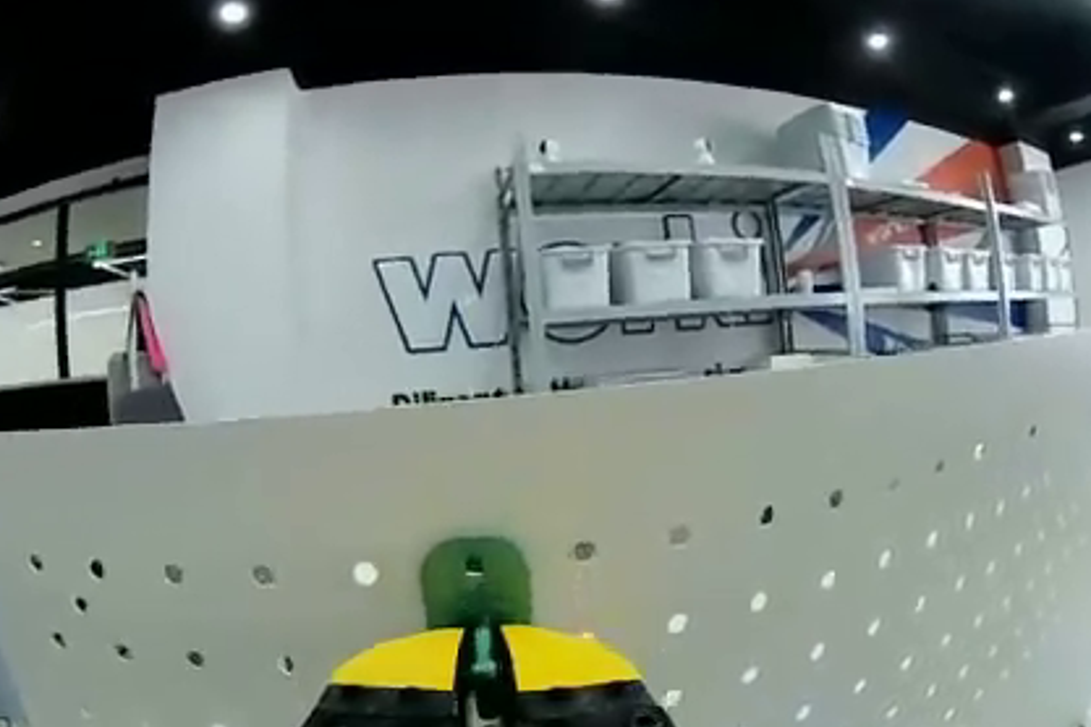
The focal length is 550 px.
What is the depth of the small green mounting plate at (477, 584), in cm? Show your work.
Real size ≈ 2.5 cm
Edges: (422, 584), (529, 578)
Size in the image = √((529 − 422)² + (584 − 578)²) = 107 px
Distance from the camera = focal length × real size / size in the image = 550 × 2.5 / 107 = 12.9 cm
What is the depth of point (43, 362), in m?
2.853
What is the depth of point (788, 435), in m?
0.128
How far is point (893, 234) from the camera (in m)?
2.693
